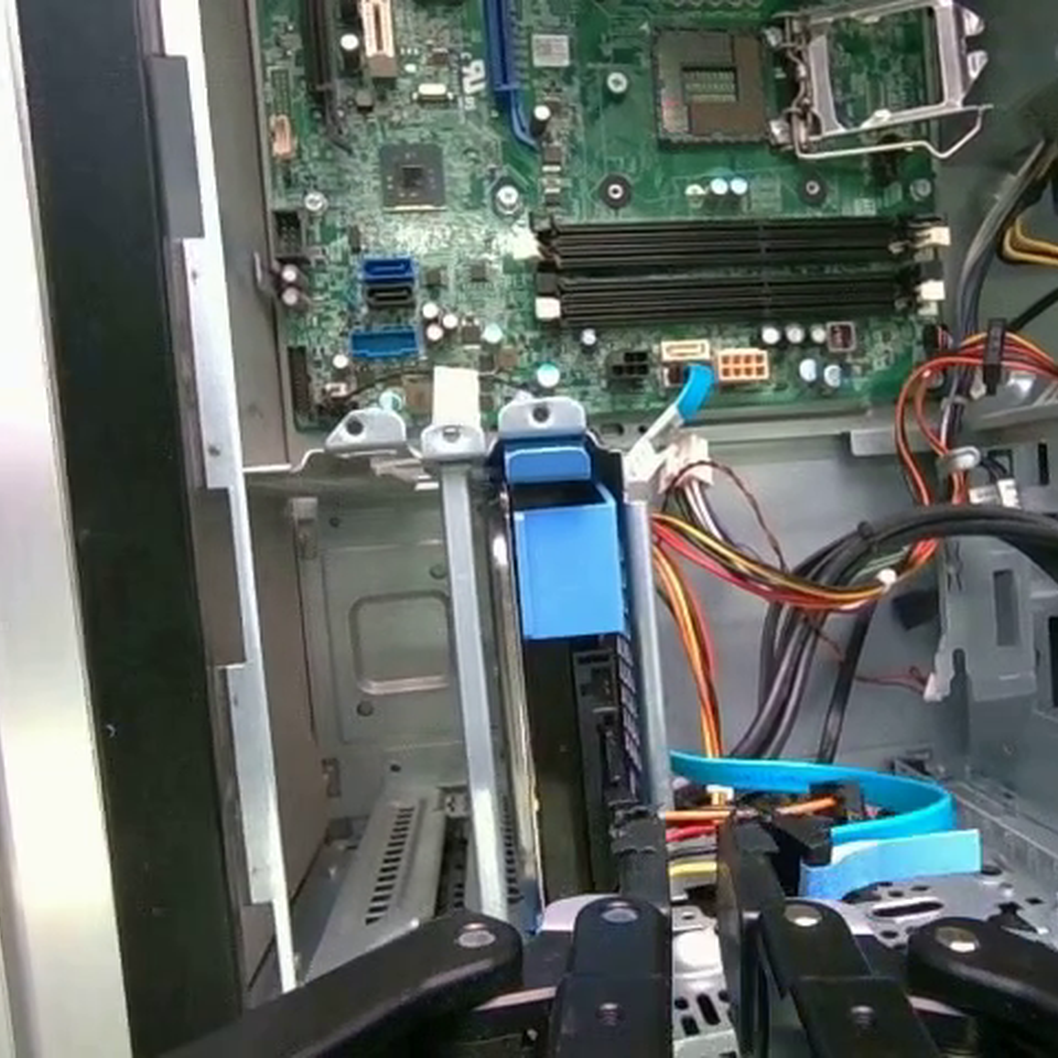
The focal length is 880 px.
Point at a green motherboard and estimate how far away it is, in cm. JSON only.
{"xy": [441, 164], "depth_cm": 31.1}
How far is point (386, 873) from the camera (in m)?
0.25
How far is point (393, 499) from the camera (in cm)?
32.4
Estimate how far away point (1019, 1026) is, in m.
0.09
